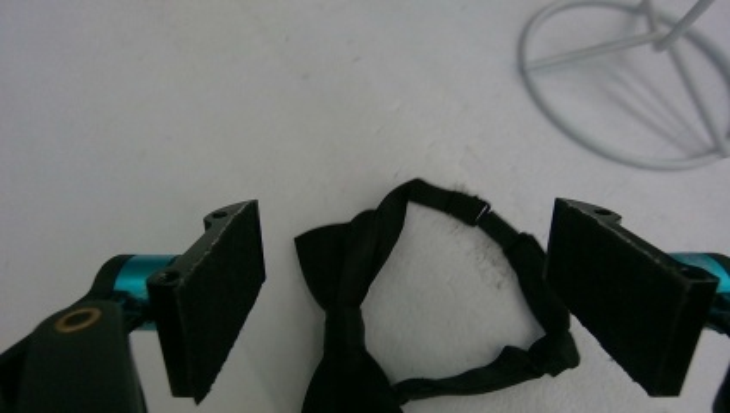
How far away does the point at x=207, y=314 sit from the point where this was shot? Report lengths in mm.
72 mm.
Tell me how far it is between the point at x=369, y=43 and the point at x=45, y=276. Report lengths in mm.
202 mm.
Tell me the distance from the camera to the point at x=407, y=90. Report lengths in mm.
214 mm.
